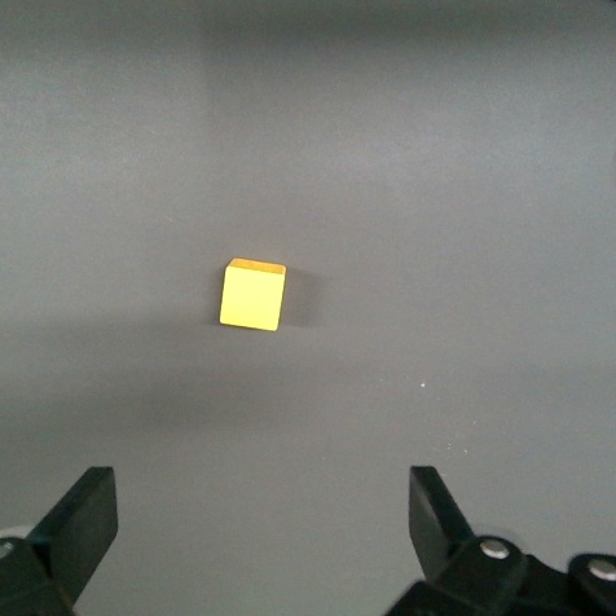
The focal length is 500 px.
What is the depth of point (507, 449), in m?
0.513
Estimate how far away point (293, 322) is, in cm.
48.1
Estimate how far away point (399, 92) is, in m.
0.432
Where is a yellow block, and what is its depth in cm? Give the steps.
Pixel: (251, 295)
Endpoints: (224, 290), (282, 298)
Size in the image = √((282 - 224)² + (298 - 290)²) = 59 px
Actual size ≈ 4.9 cm
Depth = focal length × actual size / size in the image = 500 × 4.9 / 59 = 41.5 cm
